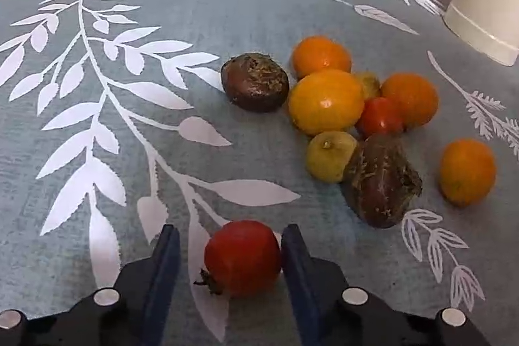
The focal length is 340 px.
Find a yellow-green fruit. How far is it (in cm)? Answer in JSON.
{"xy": [329, 151], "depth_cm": 15.4}
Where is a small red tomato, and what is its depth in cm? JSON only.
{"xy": [241, 257], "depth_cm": 11.1}
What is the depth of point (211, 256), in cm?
11.5
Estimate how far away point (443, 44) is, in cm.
30.5
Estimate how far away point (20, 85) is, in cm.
19.1
